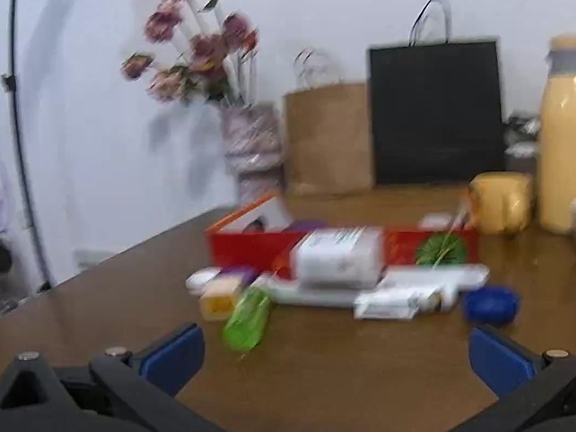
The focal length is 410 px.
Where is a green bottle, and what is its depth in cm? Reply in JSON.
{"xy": [244, 328], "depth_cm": 34.8}
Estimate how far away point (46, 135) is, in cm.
120.2
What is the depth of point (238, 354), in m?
0.346
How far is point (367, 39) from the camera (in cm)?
79.9
